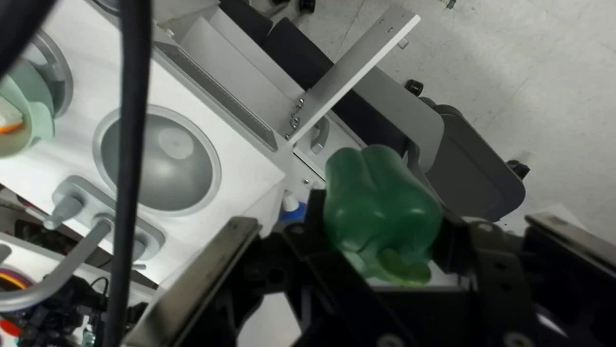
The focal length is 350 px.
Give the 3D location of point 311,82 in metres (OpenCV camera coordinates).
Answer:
(0.006, -0.203, 0.777)

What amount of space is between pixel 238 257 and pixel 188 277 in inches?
0.60

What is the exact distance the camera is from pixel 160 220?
48.4 cm

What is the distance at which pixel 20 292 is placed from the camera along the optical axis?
0.392 m

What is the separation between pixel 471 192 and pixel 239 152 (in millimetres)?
907

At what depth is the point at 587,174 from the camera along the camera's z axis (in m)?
1.384

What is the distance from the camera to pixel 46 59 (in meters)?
0.371

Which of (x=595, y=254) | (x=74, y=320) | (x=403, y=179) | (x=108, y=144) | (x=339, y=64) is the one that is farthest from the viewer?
(x=74, y=320)

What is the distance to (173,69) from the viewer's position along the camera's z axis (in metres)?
0.387

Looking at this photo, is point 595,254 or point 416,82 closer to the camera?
point 595,254

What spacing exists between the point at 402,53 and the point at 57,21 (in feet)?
3.457

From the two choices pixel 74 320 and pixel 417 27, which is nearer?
pixel 74 320

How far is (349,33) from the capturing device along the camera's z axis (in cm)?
118.7

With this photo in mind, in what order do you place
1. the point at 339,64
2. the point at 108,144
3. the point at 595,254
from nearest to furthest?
the point at 595,254 < the point at 108,144 < the point at 339,64

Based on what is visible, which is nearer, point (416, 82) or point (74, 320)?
point (74, 320)

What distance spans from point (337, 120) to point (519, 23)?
81.1 centimetres

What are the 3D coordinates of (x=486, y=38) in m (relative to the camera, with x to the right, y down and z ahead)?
(0.588, -0.449, 1.164)

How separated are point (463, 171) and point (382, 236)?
41.12 inches

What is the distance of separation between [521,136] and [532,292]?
1.424m

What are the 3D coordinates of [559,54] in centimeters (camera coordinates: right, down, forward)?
(83.4, -39.7, 117.1)

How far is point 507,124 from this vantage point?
130.6cm

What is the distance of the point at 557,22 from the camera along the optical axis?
3.691ft

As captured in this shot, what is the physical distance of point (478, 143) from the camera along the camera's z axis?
1031 mm
